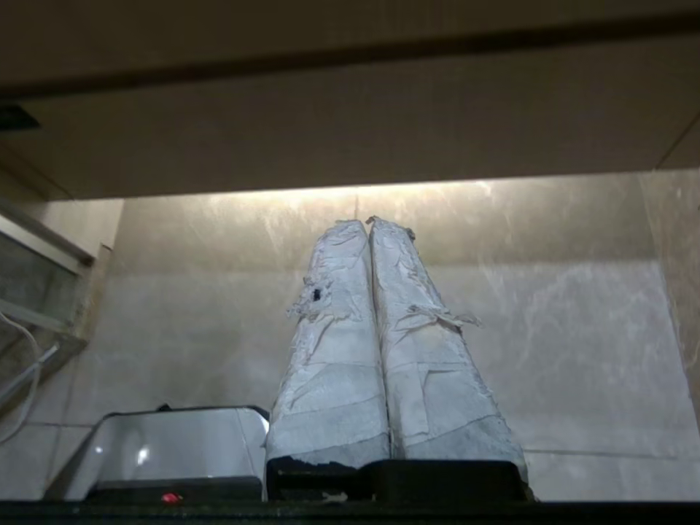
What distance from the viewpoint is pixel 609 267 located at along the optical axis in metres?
0.833

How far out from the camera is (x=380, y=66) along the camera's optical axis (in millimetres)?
506

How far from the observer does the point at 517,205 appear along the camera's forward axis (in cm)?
90.9

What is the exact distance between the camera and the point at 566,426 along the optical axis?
742 millimetres

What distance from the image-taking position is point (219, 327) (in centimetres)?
85.2

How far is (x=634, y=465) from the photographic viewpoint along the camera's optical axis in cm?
71.1

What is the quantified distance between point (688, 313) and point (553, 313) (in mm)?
191

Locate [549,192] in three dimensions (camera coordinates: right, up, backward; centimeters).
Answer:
(37.9, 13.4, -91.1)

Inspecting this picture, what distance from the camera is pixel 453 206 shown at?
92.1 centimetres

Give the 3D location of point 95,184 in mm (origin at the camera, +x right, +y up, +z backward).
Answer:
(-401, 123, -709)

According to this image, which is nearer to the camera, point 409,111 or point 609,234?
point 409,111

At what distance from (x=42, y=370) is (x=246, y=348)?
1.267ft

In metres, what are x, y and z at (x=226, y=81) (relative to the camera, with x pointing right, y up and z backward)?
(-0.141, 0.205, -0.519)

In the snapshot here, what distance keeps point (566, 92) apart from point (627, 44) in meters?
0.074

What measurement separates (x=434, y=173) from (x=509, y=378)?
35.8cm

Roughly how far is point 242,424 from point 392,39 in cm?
49.2

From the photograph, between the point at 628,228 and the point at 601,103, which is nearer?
the point at 601,103

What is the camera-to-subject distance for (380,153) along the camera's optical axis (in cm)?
63.9

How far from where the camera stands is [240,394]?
0.799 metres

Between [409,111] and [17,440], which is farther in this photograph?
[17,440]

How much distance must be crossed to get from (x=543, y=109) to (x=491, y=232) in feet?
1.148
